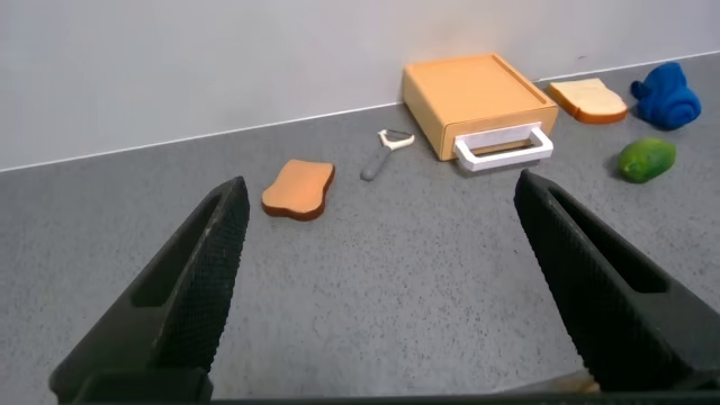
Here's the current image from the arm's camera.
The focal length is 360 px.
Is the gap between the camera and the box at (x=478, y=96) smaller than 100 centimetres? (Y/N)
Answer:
Y.
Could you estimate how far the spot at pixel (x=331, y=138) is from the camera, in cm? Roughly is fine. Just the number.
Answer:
68
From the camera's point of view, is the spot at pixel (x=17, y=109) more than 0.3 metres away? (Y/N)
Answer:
Y.
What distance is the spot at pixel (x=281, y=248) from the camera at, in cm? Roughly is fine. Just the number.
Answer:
51
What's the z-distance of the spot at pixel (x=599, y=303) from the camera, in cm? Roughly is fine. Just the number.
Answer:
8
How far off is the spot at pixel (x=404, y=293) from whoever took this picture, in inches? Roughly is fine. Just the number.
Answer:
18
